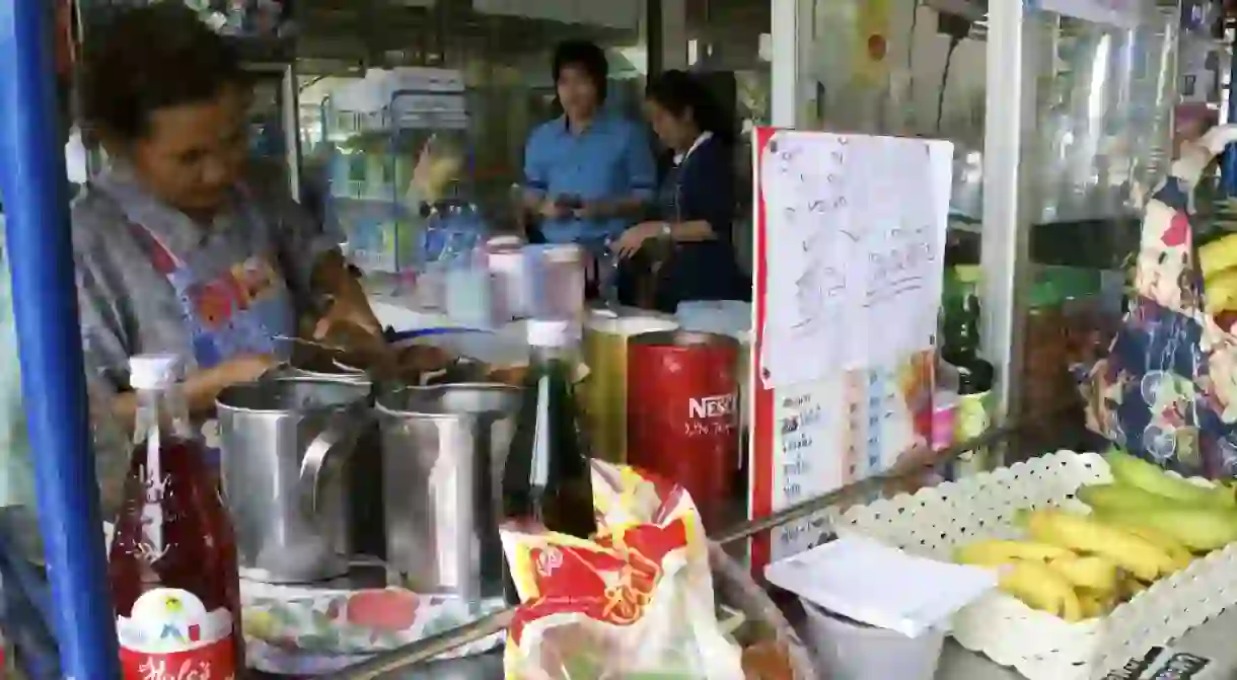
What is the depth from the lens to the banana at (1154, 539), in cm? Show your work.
Opposite edges: (1118, 522), (1186, 566)
Physical size parallel to the image plane ≈ 7.0 cm
Size in the image = sqrt((1186 - 1118)^2 + (566 - 522)^2) = 81 px
Focal length ≈ 1180 px
Depth = focal length * physical size / size in the image = 1180 * 7.0 / 81 = 102.0 cm
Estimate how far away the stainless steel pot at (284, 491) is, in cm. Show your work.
Opposite edges: (293, 376), (293, 583)
Physical size parallel to the image plane ≈ 13.1 cm
Size in the image = 583 - 376 = 207 px
Depth = focal length * physical size / size in the image = 1180 * 13.1 / 207 = 74.7 cm
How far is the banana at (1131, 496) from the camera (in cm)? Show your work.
Opposite edges: (1090, 505), (1182, 500)
Physical size parallel to the image plane ≈ 8.7 cm
Size in the image = sqrt((1182 - 1090)^2 + (505 - 500)^2) = 92 px
Depth = focal length * physical size / size in the image = 1180 * 8.7 / 92 = 111.6 cm
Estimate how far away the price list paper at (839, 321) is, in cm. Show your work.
Opposite edges: (818, 130), (810, 499)
Physical size parallel to the image plane ≈ 30.7 cm
Size in the image = sqrt((818 - 810)^2 + (499 - 130)^2) = 369 px
Depth = focal length * physical size / size in the image = 1180 * 30.7 / 369 = 98.2 cm
